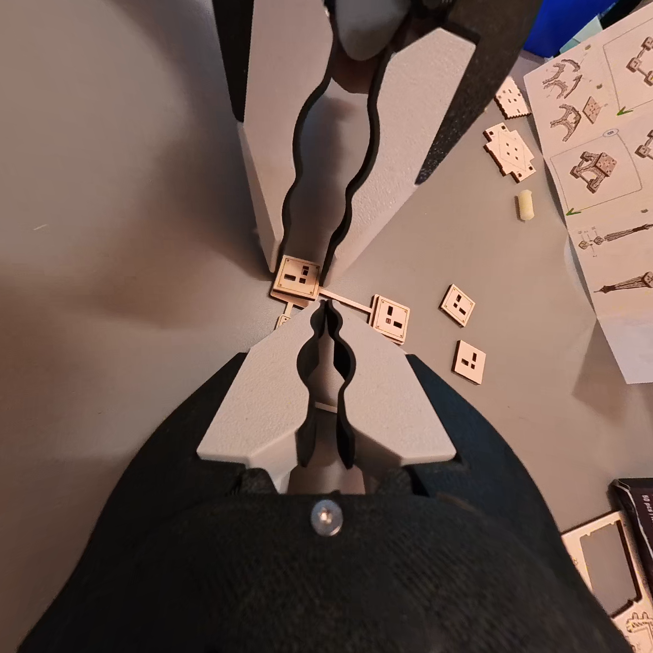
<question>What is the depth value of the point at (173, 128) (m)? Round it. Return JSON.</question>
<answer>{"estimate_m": 0.15}</answer>
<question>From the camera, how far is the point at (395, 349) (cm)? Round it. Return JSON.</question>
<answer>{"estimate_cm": 10}</answer>
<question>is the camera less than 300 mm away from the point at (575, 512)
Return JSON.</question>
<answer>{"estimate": true}</answer>
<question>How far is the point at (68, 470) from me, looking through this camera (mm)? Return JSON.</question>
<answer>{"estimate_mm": 103}</answer>
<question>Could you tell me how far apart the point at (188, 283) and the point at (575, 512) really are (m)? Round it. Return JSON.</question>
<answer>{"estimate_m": 0.28}</answer>
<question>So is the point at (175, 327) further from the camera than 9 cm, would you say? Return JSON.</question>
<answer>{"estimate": true}</answer>
